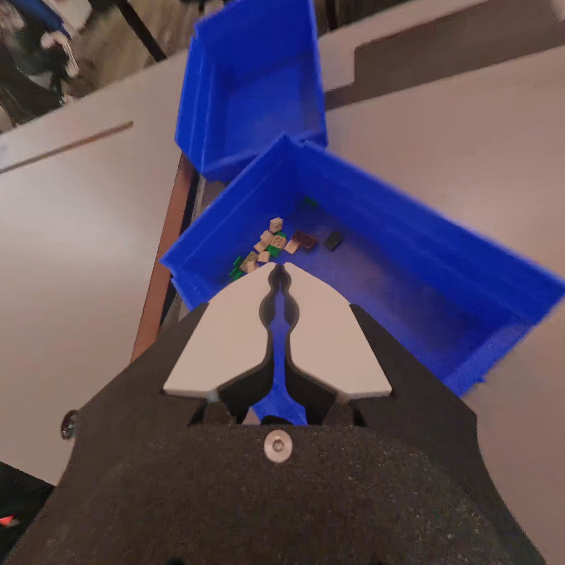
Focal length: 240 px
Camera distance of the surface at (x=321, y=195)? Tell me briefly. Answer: Looks like 31.4cm.
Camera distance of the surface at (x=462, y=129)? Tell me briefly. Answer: Looks like 30.6cm.
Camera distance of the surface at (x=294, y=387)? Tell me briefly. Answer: Looks like 7.3cm.
